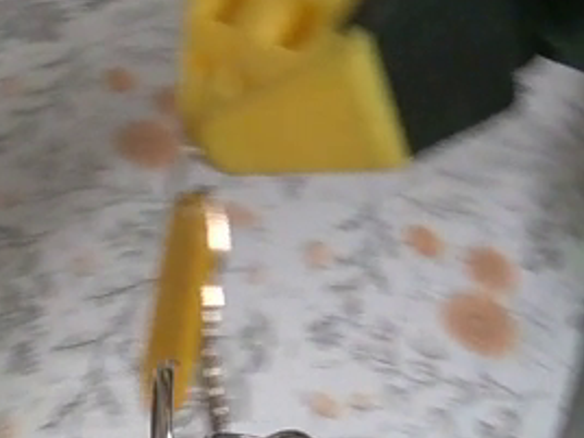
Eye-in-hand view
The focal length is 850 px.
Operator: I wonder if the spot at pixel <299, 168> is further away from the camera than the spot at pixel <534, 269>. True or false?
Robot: False.
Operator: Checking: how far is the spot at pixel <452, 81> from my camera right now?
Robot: 17.1 centimetres.
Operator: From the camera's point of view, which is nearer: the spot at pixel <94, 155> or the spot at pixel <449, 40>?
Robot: The spot at pixel <449, 40>.
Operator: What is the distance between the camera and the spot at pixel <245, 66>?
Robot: 16.1 centimetres.
